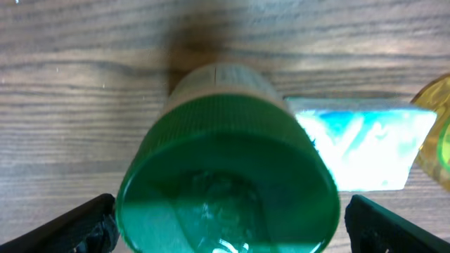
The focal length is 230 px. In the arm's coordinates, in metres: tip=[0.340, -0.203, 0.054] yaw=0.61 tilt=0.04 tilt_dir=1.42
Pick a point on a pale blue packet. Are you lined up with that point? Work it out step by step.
Pale blue packet: at (368, 133)
Going straight down, the gripper lands at: (221, 139)
Error right in the picture ≈ 0.076 m
Error up in the picture ≈ 0.019 m
Picture right, in the arm's axes = (cos(yaw), sin(yaw)) = (cos(0.61), sin(0.61)) = (0.820, 0.573)
Picture up, in the arm's axes = (-sin(yaw), cos(yaw)) = (-0.573, 0.820)
Move = error right · picture right + error up · picture up = 0.076 · (0.820, 0.573) + 0.019 · (-0.573, 0.820) = (0.051, 0.059) m
Goal = tip + move = (0.340, -0.203) + (0.051, 0.059) = (0.391, -0.144) m
Distance to move = √(0.051² + 0.059²) = 0.078 m
Lined up (within 0.02 m)? 0.078 ≥ 0.02, so no
